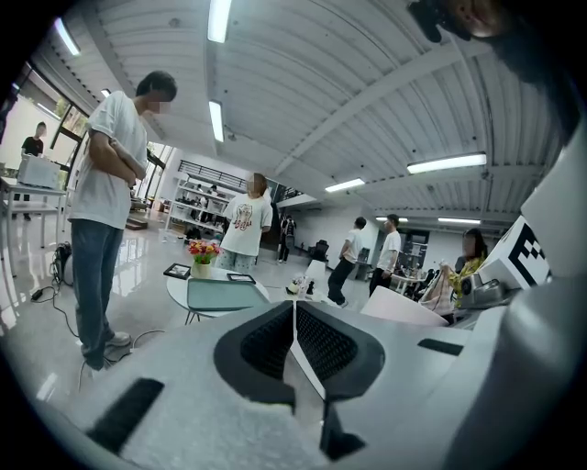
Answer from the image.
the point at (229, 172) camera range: 4.5 meters.
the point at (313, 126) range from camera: 2.0 meters.
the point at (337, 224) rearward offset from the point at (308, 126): 3.2 meters.
